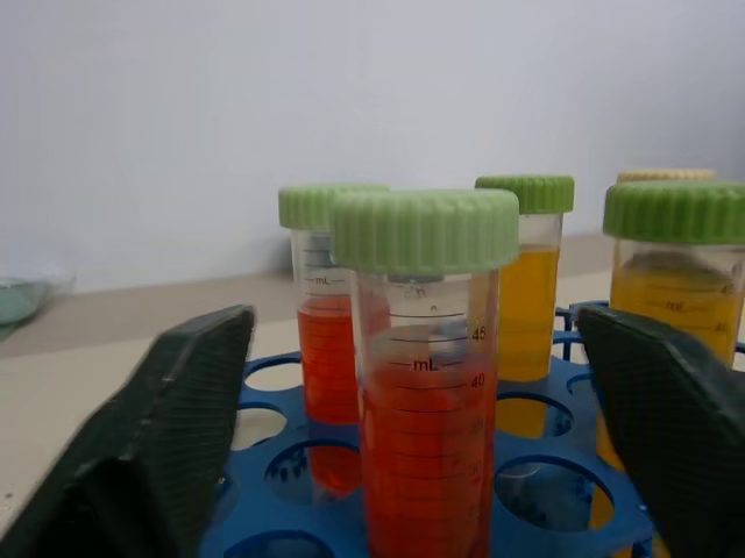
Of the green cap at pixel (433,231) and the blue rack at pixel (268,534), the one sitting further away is the blue rack.
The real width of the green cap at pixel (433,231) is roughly 0.015 meters.
